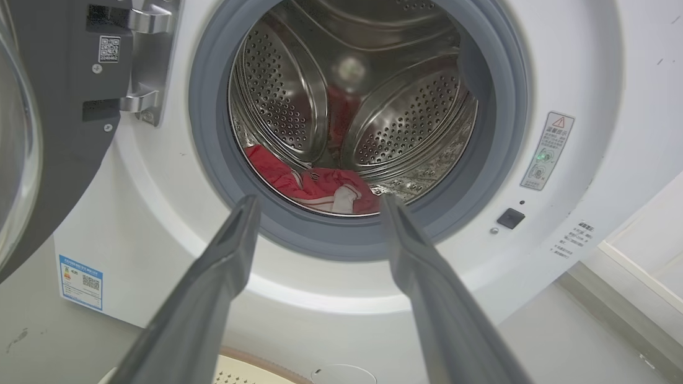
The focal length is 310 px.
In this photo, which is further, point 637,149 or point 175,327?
point 637,149

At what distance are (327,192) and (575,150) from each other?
39.3 cm

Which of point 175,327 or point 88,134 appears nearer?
point 175,327

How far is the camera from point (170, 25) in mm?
263

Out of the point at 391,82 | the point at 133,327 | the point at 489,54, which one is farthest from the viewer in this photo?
the point at 391,82

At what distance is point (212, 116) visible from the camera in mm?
315

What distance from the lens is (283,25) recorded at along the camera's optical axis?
59.9 cm

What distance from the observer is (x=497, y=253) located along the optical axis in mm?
385

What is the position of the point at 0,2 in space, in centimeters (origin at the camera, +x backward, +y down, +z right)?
(-14.8, -10.6, -19.0)

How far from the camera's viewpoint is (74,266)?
42.1cm

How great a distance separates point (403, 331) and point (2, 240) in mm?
442

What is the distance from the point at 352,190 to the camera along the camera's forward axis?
2.012 ft

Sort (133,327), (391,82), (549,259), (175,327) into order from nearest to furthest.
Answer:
(175,327) < (549,259) < (133,327) < (391,82)

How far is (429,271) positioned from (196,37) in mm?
303

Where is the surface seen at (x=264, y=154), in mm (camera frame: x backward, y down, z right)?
(-579, -72, -148)

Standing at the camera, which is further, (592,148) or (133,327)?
(133,327)

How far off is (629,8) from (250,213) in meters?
0.320

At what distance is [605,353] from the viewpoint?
3.949 feet

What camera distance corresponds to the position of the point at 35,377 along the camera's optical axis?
40.3 cm

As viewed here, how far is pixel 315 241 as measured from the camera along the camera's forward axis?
15.69 inches

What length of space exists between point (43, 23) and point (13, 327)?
519mm

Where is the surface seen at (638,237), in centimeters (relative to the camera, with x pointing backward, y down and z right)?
(-150.3, 22.1, 143.3)

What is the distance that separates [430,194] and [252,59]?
1.592 feet
